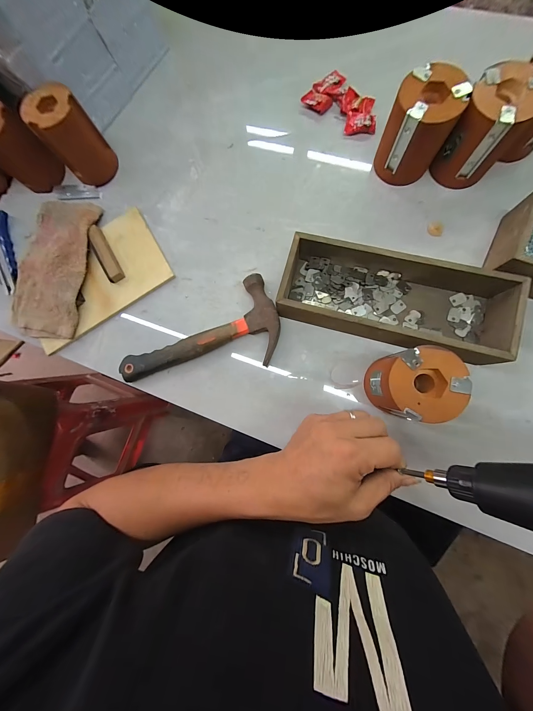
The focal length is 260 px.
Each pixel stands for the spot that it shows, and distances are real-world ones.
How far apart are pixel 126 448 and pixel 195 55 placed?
1099 mm

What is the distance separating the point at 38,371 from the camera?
0.881 metres

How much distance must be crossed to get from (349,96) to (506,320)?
40.8 cm

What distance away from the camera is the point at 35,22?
33.8 cm

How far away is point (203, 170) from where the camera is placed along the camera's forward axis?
0.429 m

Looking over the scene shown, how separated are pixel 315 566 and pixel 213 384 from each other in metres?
0.251

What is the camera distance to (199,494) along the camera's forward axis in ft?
0.811

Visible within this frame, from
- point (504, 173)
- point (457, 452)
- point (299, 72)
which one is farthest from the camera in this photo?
point (299, 72)

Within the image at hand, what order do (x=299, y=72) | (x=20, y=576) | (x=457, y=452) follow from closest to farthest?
(x=20, y=576)
(x=457, y=452)
(x=299, y=72)

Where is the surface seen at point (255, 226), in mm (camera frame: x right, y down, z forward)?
(-18, -206, 415)

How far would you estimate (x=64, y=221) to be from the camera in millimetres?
440

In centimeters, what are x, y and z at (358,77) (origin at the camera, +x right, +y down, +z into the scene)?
(15.0, -45.2, 42.3)

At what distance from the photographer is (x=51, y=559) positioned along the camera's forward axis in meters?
0.203

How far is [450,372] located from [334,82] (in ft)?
1.603

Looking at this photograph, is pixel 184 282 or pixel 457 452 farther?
pixel 184 282

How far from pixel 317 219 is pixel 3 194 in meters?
0.569

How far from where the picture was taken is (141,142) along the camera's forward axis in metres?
0.456

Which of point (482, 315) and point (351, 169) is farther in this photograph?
point (351, 169)

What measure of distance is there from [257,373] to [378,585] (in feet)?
0.828

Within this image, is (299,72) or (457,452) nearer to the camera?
(457,452)

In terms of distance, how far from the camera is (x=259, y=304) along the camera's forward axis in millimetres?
371

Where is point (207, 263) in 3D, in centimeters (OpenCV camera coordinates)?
(-9.3, -14.6, 41.1)

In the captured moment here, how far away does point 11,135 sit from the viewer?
38.5 centimetres
